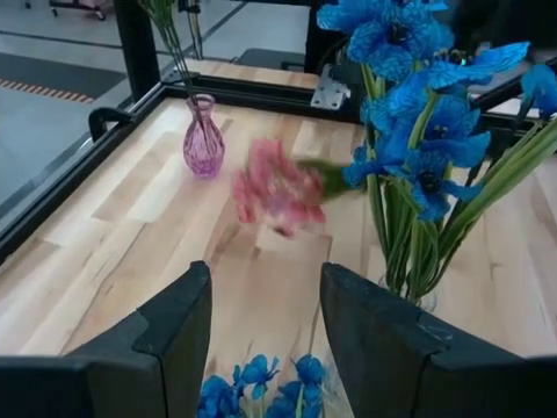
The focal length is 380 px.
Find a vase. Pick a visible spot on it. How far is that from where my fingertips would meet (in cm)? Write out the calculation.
Where the fingertips would meet: pixel (268, 278), depth ≈ 11.0 cm
Vase: pixel (202, 141), depth ≈ 52.2 cm
Forward = object depth − fingertip depth = 52.2 − 11.0 = 41.2 cm
Right of the fingertips ≈ -5.3 cm
Down from the fingertips ≈ -11.8 cm
Straight-line distance = √(forward² + right² + down²) = √(41.2² + (-5.3)² + (-11.8)²) = 43.2 cm
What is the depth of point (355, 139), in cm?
61.4
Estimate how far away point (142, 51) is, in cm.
152.8
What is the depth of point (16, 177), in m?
1.99
